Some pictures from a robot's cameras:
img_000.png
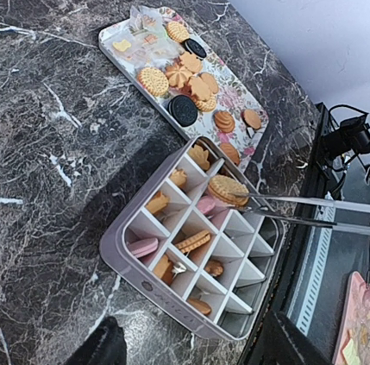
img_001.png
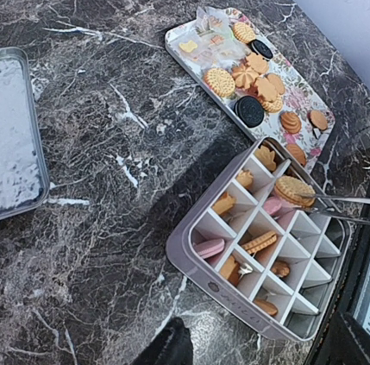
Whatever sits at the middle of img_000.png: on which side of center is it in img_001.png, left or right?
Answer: right
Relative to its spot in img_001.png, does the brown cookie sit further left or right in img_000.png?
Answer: left
